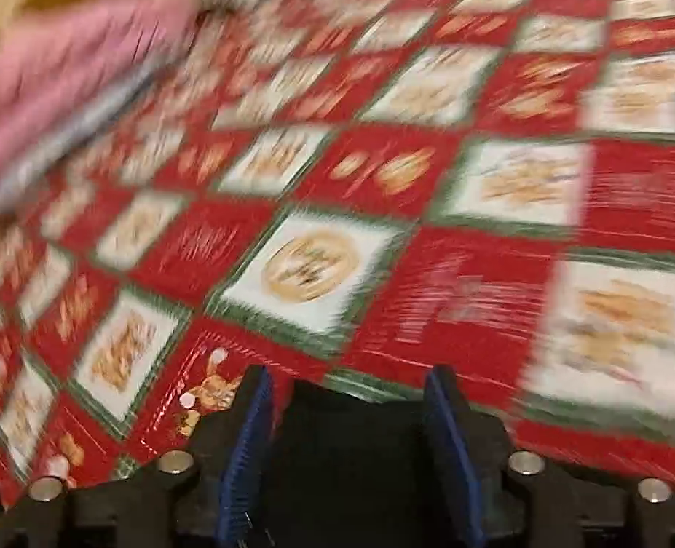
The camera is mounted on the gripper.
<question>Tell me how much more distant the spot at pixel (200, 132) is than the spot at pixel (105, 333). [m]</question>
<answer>0.167 meters.</answer>
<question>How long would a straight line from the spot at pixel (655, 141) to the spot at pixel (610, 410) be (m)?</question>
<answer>0.189 meters.</answer>
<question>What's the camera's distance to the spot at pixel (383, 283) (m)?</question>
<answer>0.232 meters.</answer>
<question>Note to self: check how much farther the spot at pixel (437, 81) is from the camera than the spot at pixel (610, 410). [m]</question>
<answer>0.214 meters.</answer>
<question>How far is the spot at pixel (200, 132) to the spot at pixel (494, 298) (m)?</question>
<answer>0.375 meters.</answer>
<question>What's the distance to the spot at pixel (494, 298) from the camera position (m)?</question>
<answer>0.204 meters.</answer>
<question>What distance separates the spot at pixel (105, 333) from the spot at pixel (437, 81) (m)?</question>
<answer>0.338 meters.</answer>
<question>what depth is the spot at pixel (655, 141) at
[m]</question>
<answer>0.228 meters.</answer>
